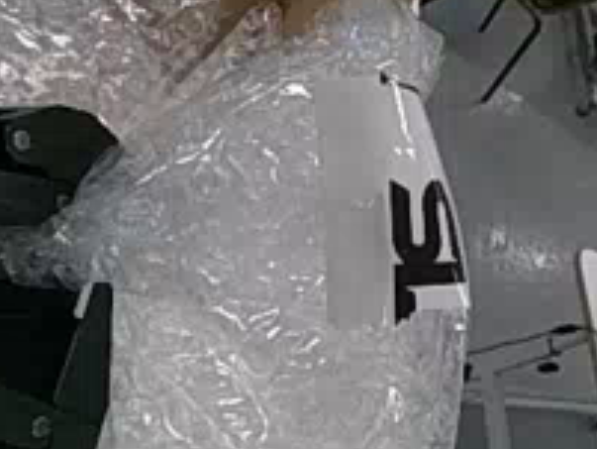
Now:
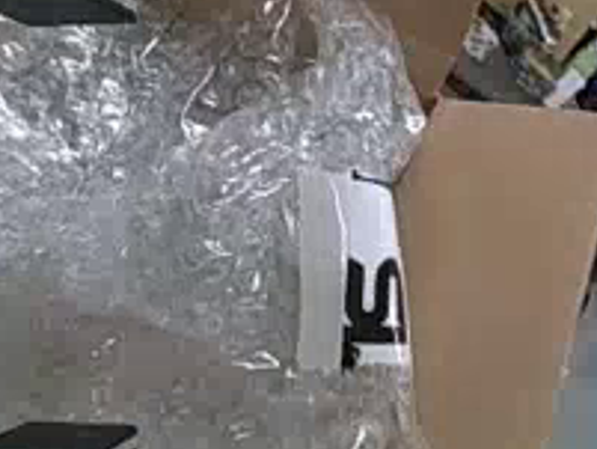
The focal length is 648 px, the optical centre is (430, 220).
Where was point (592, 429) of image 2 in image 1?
[533, 148]
